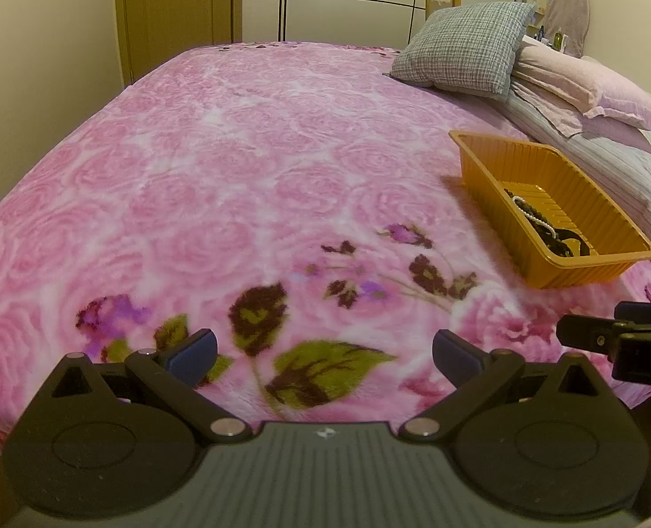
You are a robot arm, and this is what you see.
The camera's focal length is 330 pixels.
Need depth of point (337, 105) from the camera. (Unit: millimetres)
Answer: 627 millimetres.
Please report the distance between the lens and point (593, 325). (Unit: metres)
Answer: 0.130 metres.
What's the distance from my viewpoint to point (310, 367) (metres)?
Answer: 0.203 metres.
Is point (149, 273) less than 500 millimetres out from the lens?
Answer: Yes.
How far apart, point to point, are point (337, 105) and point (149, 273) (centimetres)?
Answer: 53.4 centimetres.
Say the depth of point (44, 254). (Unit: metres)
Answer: 0.237 metres.
